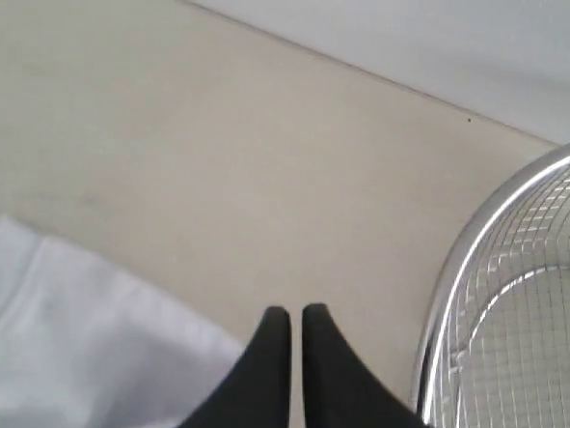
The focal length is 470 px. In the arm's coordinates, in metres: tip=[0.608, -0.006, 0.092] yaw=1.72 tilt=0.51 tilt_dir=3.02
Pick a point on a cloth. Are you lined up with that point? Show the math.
Cloth: pixel (103, 362)
Going straight down, the gripper lands at: (266, 315)
Offset right in the picture ≈ -0.067 m
Offset up in the picture ≈ -0.019 m
Picture right, in the arm's axes = (cos(yaw), sin(yaw)) = (cos(1.72), sin(1.72)) = (-0.149, 0.989)
Picture up, in the arm's axes = (-sin(yaw), cos(yaw)) = (-0.989, -0.149)
Move = offset right × picture right + offset up × picture up = -0.067 × (-0.149, 0.989) + (-0.019) × (-0.989, -0.149) = (0.029, -0.063) m
New position = tip + move = (0.608, -0.006) + (0.029, -0.063) = (0.637, -0.069) m
Length of the move = √(0.029² + (-0.063)²) = 0.069 m
Lined up (within 0.02 m)? 0.069 ≥ 0.02, so no
